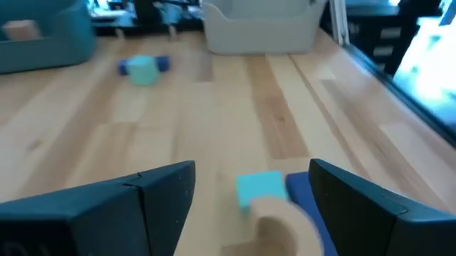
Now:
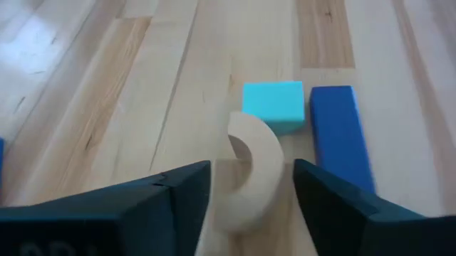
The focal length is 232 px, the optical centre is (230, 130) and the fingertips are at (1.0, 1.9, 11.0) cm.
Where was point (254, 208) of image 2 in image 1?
out of view
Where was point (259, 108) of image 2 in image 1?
[253, 194]
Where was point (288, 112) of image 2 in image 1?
[275, 196]
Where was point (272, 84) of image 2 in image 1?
[257, 174]
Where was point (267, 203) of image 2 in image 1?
out of view
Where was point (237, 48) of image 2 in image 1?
[220, 147]
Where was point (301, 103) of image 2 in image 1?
[282, 187]
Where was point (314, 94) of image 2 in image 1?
[290, 180]
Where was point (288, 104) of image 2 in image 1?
[273, 189]
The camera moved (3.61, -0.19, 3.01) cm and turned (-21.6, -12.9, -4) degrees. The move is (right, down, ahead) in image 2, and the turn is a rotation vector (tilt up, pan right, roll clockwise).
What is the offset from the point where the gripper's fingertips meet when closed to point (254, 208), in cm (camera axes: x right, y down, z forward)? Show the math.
Match in image 1: out of view, so can't triangulate
Depth ≈ 10.4 cm
Right of the camera = (x − centre x) × depth ÷ focal length = (254 − 230) × 10.4 ÷ 232 = 1.1 cm
Down from the camera = (y − centre y) × depth ÷ focal length = (208 − 130) × 10.4 ÷ 232 = 3.5 cm
Offset = (right, down, depth) − fingertips = (1.1, 3.5, 10.4) − (1.0, 1.9, 11.0) = (0.1, 1.6, -0.6) cm
Between the fingers? maybe
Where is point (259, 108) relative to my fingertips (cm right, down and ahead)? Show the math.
Match in image 1: (253, 194)
Lens distortion: small
Without the rotation = (253, 194) rotated by (21.6, 12.9, 4) degrees = (305, 109)
Shift in x = 305 − 259 = 46 px
Pixels from centre = 305 − 230 = 75 px
Depth = (focal length × move right − pixels from centre × move ahead) ÷ shift = (232 × 3.61 − 75 × 3.01) ÷ 46 = (837.52 − 225.75) ÷ 46 = 611.77 ÷ 46 = 13.3 cm
Right of the camera = (x − centre x) × depth ÷ focal length = (259 − 230) × 13.3 ÷ 232 = 1.7 cm
Down from the camera = (y − centre y) × depth ÷ focal length = (108 − 130) × 13.3 ÷ 232 = -1.3 cm
Offset = (right, down, depth) − fingertips = (1.7, -1.3, 13.3) − (1.0, 1.9, 11.0) = (0.7, -3.2, 2.3) cm
Between the fingers? no
